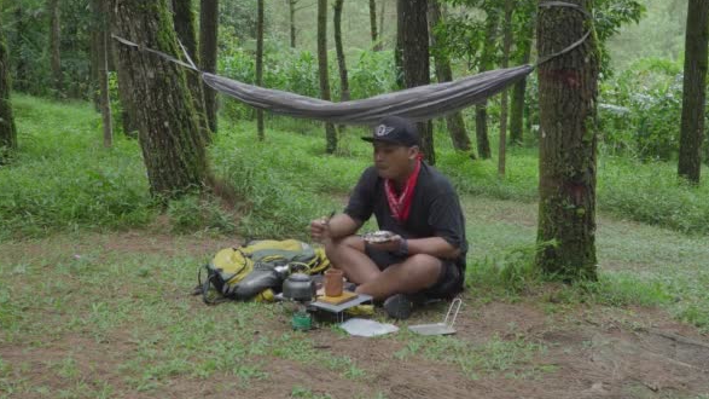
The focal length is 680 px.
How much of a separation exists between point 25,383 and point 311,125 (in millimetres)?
11166

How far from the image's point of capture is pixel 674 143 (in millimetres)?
11996

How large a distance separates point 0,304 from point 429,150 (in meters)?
5.60

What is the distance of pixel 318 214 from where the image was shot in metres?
5.58

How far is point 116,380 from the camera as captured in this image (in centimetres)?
250

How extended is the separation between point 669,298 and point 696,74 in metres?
5.26

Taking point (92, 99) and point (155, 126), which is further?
point (92, 99)

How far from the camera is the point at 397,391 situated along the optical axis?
2.48m

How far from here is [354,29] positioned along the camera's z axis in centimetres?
2313

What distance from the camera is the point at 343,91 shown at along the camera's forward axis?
10.8m

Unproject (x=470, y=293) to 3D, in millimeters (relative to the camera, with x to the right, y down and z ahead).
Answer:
(637, 514, 3750)

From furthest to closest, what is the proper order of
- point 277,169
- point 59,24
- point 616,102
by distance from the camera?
point 59,24, point 616,102, point 277,169

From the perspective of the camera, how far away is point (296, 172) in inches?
314

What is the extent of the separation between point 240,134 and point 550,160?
671 centimetres

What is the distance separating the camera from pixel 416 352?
291 cm

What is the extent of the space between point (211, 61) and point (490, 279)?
223 inches

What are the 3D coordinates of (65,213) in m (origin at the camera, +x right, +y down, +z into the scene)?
(-2.16, 0.10, 5.08)

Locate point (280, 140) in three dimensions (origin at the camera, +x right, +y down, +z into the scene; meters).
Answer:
(-1.22, -0.97, 11.30)

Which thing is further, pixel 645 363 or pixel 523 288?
pixel 523 288

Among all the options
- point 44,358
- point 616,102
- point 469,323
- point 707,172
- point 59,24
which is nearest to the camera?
point 44,358

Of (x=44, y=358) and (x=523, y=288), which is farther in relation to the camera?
(x=523, y=288)

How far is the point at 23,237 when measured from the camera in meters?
4.79

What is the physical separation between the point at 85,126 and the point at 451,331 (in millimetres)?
8754
